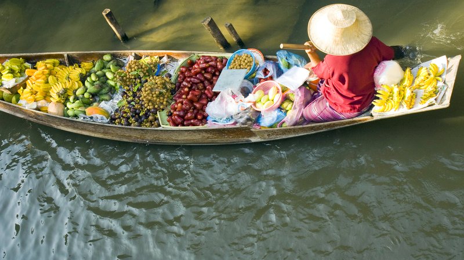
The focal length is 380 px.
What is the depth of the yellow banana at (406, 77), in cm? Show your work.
Endpoints: (411, 68), (403, 86)
Actual size ≈ 19.6 cm
Size in pixels = √((411 − 403)² + (86 − 68)²) = 20 px
Distance = focal length × actual size / size in pixels = 380 × 19.6 / 20 = 372.4 cm
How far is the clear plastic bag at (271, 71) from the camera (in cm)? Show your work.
Endpoints: (255, 72), (282, 72)
Actual size ≈ 32.1 cm
Size in pixels = 282 − 255 = 27 px
Distance = focal length × actual size / size in pixels = 380 × 32.1 / 27 = 451.8 cm
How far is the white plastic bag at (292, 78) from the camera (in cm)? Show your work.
Endpoints: (283, 86), (305, 68)
Actual size ≈ 30.8 cm
Size in pixels = √((305 − 283)² + (86 − 68)²) = 28 px
Distance = focal length × actual size / size in pixels = 380 × 30.8 / 28 = 418.0 cm
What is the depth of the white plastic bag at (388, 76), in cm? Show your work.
Endpoints: (373, 75), (404, 75)
Actual size ≈ 29.0 cm
Size in pixels = 404 − 373 = 31 px
Distance = focal length × actual size / size in pixels = 380 × 29.0 / 31 = 355.5 cm
